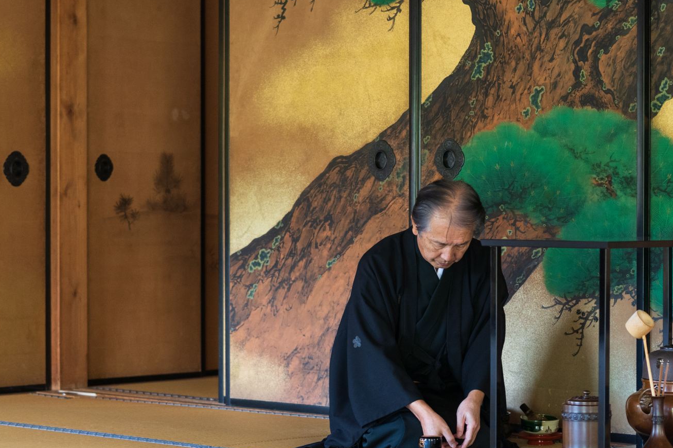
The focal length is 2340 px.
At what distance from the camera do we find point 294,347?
371 inches

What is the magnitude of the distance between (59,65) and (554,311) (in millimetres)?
3370

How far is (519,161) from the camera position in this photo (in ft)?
27.3

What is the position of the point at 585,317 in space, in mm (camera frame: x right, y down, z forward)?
(857, 321, 8068)

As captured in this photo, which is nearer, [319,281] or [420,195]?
[420,195]

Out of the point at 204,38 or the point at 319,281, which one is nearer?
the point at 319,281

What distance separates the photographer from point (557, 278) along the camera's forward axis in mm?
8193

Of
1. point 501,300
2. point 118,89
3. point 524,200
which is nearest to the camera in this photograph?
point 501,300

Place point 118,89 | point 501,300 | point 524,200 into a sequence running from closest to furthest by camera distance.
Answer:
point 501,300
point 524,200
point 118,89

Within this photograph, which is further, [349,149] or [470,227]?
[349,149]

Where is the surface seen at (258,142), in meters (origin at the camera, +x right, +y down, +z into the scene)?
(-0.32, -0.34, 9.67)

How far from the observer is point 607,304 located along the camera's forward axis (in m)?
6.17

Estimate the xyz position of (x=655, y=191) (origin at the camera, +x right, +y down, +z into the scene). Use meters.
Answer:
(1.06, -0.11, 7.82)

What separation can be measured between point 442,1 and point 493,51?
1.15ft

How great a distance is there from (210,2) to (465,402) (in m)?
5.11

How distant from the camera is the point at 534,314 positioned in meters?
8.29

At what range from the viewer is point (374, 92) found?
9022mm

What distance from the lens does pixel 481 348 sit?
7437 millimetres

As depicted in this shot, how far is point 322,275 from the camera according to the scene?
30.4 feet

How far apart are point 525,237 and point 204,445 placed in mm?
1465

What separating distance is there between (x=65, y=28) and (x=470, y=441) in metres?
4.41

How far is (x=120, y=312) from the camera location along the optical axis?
11.2m

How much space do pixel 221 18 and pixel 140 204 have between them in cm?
168
